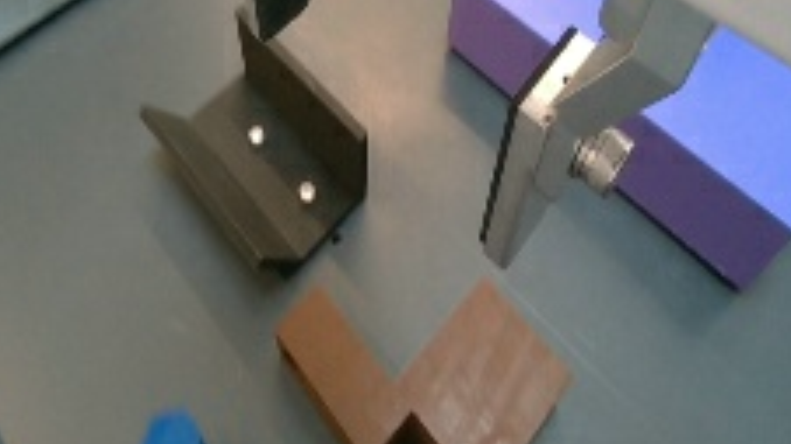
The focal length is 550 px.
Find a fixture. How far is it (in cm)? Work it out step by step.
Location: (271, 169)
Endpoints: (215, 98), (337, 229)
Span in pixels = √((337 - 215)² + (229 - 98)²) = 179 px
Actual span ≈ 11.9 cm
Depth = focal length × actual span / span in pixels = 550 × 11.9 / 179 = 36.6 cm
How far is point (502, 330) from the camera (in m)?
0.29
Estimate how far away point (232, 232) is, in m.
0.30
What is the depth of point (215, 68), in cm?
41.0
